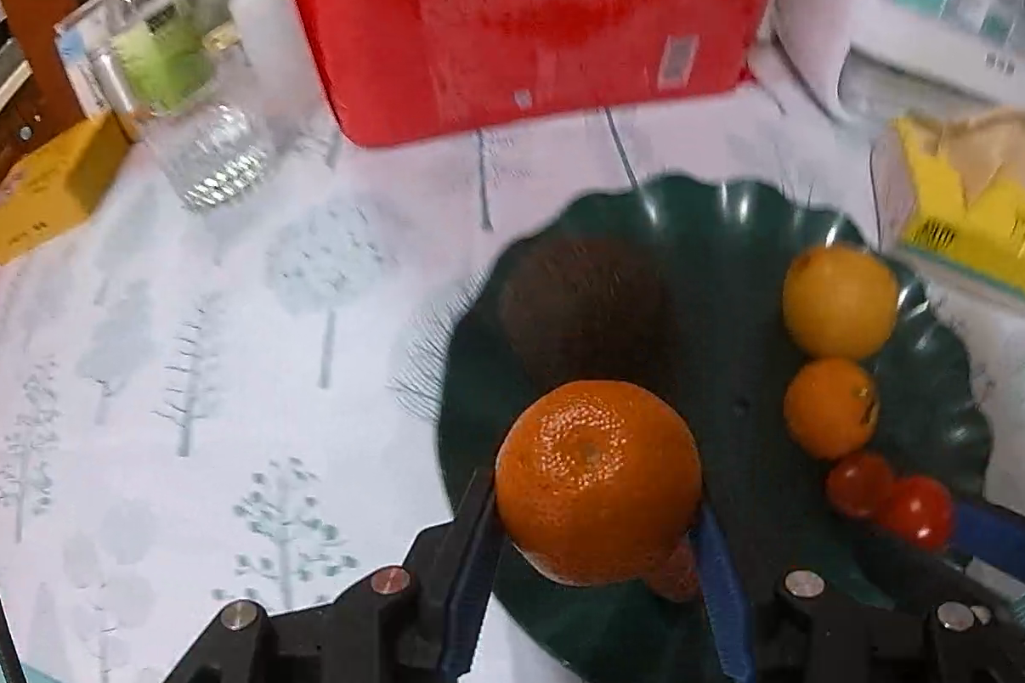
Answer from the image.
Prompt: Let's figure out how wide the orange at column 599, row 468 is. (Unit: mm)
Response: 43 millimeters.

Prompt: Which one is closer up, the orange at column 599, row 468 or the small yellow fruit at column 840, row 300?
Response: The orange.

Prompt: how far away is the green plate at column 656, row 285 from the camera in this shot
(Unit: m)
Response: 0.193 meters.

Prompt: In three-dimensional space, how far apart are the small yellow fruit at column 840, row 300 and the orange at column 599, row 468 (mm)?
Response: 144 millimeters.

